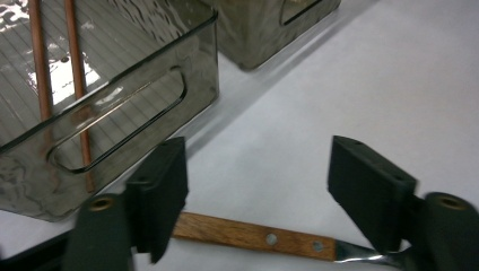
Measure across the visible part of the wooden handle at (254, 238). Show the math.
True span ≈ 1.4 cm
Edge pixels: (253, 249), (257, 225)
Span in the image = √((257 - 253)² + (249 - 225)²) = 24 px
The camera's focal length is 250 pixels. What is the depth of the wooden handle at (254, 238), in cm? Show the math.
Distance from the camera = focal length × true span / span in the image = 250 × 1.4 / 24 = 14.6 cm
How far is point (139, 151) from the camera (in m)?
0.170
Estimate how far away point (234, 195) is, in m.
0.168
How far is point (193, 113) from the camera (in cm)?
19.1
